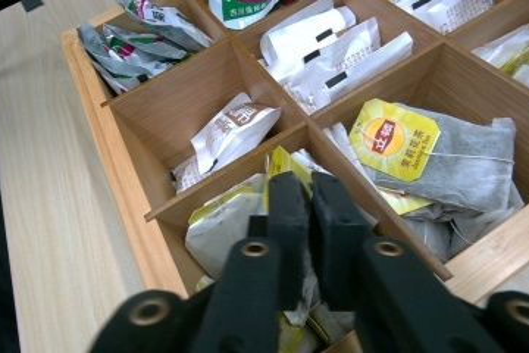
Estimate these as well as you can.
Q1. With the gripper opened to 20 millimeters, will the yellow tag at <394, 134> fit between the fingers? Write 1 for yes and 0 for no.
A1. 0

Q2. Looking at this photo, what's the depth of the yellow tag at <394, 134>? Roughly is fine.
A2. 129 millimeters

